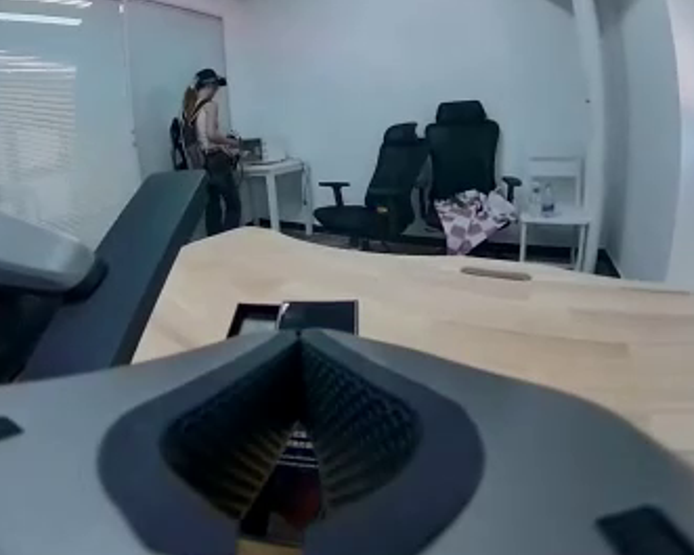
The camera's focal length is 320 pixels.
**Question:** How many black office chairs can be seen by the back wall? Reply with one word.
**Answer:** Two

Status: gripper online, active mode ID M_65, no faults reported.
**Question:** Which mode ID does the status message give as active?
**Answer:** Mode ID M_65

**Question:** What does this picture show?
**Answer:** A gripper is held over a light wooden table in a pale room, with office chairs and a standing person in the background.

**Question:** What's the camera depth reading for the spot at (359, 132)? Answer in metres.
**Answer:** The spot at (359, 132) sits about 2.50m away.

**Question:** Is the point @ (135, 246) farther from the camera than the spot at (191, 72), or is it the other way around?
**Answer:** Looks like the spot at (191, 72).

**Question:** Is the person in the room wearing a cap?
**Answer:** Yes, the person is wearing a dark cap.

